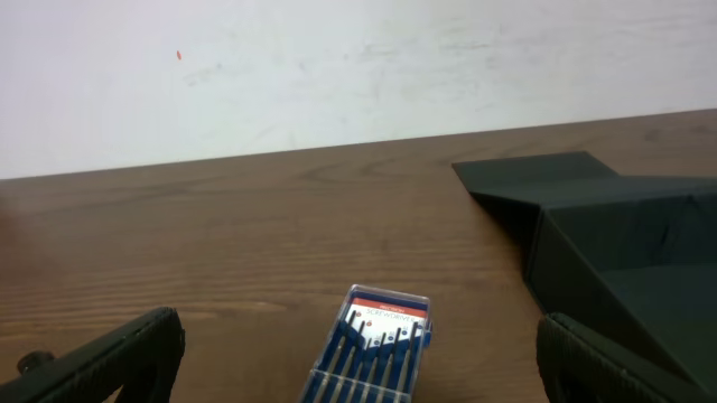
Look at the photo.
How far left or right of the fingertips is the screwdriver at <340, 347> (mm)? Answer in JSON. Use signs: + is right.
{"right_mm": -15}

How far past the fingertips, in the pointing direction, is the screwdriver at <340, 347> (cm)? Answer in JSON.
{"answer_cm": 12.6}

